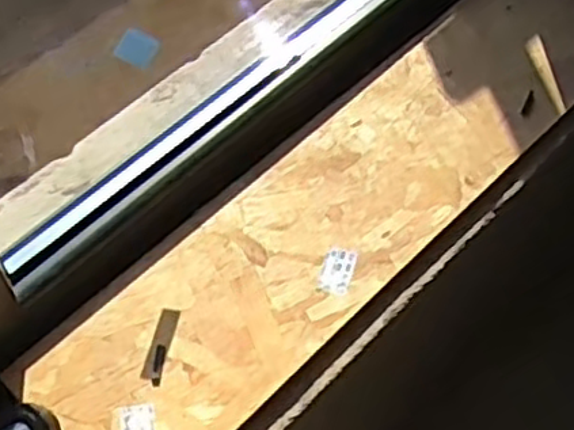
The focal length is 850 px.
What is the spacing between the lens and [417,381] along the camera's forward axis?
161.5cm

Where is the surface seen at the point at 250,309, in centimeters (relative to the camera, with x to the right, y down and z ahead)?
(-3.4, 8.8, 78.8)

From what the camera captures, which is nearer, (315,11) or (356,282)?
(356,282)

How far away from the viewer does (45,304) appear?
76.5cm

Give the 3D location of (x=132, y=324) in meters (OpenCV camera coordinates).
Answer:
(-0.143, 0.102, 0.779)

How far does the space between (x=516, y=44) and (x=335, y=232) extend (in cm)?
32.8

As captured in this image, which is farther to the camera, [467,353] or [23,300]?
[467,353]

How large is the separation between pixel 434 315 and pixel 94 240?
1018 millimetres

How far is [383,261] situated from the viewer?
81.6 centimetres

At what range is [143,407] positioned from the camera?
0.736m

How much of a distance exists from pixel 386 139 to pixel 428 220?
11.1 centimetres

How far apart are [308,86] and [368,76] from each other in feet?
0.292

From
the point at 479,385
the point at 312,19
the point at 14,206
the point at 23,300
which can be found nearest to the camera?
the point at 23,300

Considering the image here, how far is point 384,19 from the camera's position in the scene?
3.104 feet

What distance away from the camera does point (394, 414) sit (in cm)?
160.6

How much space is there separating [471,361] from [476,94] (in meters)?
0.785

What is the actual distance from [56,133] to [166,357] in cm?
137.4

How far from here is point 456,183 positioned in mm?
865

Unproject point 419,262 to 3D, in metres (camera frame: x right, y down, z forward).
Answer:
(0.129, 0.046, 0.829)

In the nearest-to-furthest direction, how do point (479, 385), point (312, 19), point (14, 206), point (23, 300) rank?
point (23, 300)
point (14, 206)
point (312, 19)
point (479, 385)

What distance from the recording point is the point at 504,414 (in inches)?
61.40

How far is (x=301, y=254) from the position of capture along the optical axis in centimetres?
82.3

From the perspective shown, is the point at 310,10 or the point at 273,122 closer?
the point at 273,122
